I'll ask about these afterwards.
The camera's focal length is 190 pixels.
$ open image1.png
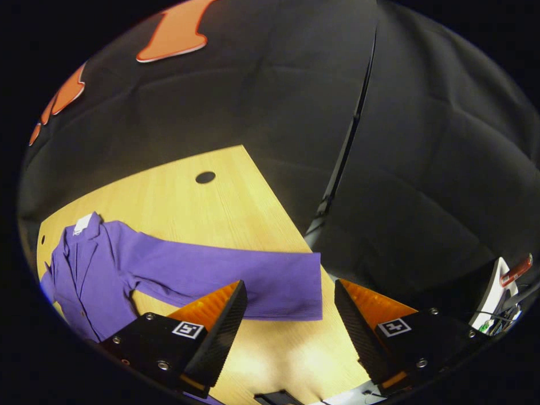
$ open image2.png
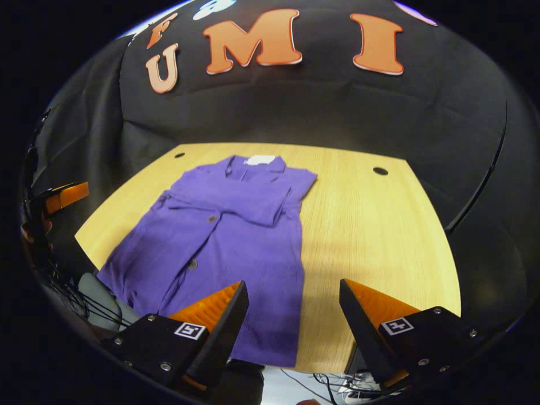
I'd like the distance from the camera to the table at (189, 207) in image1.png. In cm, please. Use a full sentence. From where the picture was taken, the table at (189, 207) in image1.png is about 36.1 cm away.
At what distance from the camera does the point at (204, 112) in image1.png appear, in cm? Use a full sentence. The range from the camera to the point at (204, 112) in image1.png is 40.9 cm.
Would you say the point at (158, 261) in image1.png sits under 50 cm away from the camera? yep
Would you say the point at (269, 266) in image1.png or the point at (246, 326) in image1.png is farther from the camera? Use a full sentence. Comparing how far the point at (269, 266) in image1.png and the point at (246, 326) in image1.png are from the camera, the farther is the point at (269, 266) in image1.png.
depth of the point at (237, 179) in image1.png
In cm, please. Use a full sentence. From where the picture was taken, the point at (237, 179) in image1.png is about 43.2 cm away.
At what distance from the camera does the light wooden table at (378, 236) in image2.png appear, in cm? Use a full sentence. The distance between the lens and the light wooden table at (378, 236) in image2.png is 31.1 cm.
